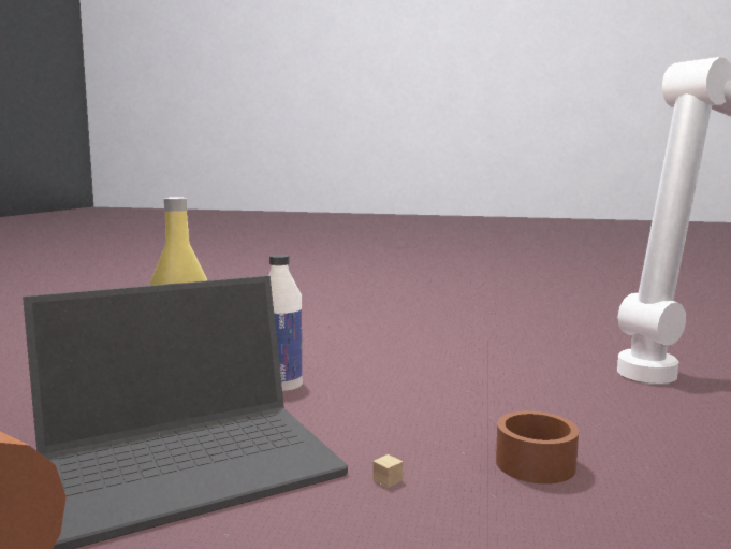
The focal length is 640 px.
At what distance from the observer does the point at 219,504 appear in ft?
2.154

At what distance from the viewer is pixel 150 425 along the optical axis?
2.679ft

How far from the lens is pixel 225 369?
0.867m

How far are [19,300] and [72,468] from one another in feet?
3.492

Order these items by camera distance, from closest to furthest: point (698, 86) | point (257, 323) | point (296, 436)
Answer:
point (296, 436), point (257, 323), point (698, 86)

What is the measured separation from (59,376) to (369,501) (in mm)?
400

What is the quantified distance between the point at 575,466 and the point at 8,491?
0.587 m

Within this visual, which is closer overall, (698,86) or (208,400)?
(208,400)

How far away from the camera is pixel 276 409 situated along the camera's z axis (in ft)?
2.920

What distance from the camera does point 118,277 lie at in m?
1.936

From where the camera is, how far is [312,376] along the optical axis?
1.062 metres

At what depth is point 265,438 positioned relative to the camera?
0.796 m

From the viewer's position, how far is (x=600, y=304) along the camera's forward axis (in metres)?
1.604

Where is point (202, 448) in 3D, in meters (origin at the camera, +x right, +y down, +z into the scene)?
(-0.196, 0.209, 0.772)

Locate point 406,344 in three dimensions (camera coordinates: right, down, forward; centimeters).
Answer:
(8.0, 13.7, 124.9)

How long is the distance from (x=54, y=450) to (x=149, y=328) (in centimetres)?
17.7

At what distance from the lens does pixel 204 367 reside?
85.4 cm

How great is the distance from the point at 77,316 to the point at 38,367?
0.073 metres

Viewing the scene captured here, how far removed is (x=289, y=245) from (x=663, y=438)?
2022mm

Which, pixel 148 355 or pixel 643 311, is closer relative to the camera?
pixel 148 355

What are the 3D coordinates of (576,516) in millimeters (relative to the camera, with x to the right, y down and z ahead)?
(215, 246, 643)

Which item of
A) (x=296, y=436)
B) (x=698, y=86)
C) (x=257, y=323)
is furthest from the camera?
(x=698, y=86)
